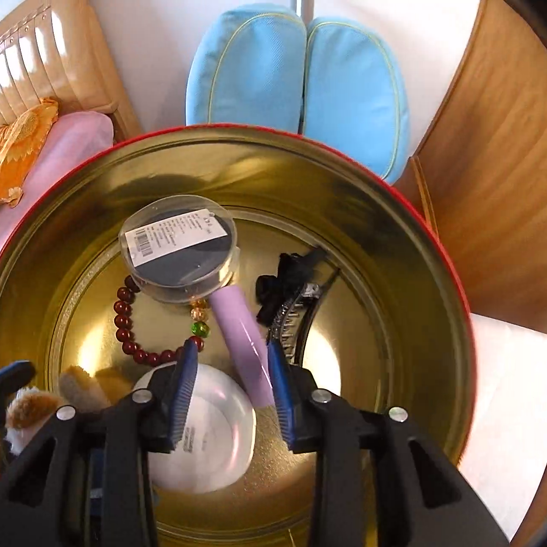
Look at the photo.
In reality, the purple tube near (247,346) is 0.022 m wide.
The range from the camera to the purple tube near (247,346) is 0.143 m.
